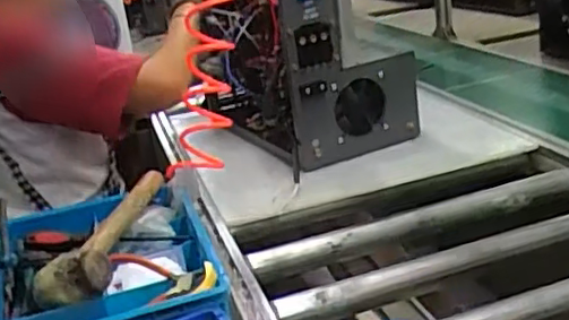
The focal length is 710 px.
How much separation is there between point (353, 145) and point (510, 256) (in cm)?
45.0

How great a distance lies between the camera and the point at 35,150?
128.2 cm

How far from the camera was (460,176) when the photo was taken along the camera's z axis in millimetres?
1373

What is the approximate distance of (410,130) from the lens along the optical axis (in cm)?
146.3

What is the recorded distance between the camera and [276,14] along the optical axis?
137.6 cm

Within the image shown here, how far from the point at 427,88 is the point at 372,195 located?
591mm

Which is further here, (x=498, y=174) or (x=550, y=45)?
(x=550, y=45)

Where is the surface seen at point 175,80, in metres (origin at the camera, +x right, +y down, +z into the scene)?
(-0.186, -0.136, 1.211)

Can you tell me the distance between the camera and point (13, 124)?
125.6cm

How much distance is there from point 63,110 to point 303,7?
0.48 metres

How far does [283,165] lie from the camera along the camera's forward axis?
1.44m

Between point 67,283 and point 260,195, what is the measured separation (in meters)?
0.53

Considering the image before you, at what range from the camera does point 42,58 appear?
48.26 inches

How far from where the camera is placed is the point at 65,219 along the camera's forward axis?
1.06 metres

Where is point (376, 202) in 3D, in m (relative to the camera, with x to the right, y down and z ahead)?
(0.173, 0.081, 1.338)

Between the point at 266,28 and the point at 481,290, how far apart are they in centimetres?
74.5

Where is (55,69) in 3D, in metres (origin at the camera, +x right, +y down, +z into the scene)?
(-0.395, -0.156, 1.222)

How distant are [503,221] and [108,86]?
723mm

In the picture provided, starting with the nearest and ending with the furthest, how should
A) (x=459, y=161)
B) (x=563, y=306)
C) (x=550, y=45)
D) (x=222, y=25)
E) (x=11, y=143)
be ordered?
(x=563, y=306) < (x=11, y=143) < (x=459, y=161) < (x=222, y=25) < (x=550, y=45)

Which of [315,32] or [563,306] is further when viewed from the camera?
[315,32]

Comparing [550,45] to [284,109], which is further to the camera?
[550,45]

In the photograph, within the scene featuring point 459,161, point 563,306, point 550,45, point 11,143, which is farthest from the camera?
point 550,45

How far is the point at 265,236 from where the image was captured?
130.1 centimetres
